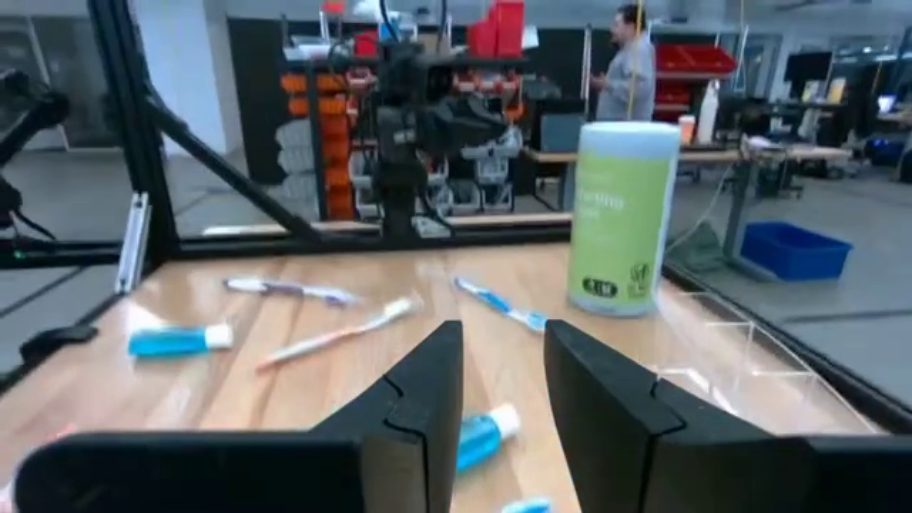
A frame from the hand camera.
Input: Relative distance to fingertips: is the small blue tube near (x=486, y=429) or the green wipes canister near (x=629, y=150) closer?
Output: The small blue tube.
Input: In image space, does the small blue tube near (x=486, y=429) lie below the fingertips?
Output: Yep.
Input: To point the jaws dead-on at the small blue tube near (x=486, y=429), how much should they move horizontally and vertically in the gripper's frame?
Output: Right: 0.9 cm and down: 17.9 cm.
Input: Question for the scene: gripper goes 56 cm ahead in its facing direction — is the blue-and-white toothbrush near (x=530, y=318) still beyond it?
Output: Nope.
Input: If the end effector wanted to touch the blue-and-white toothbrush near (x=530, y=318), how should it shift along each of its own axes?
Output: Right: 7.1 cm, down: 19.5 cm and forward: 38.1 cm.
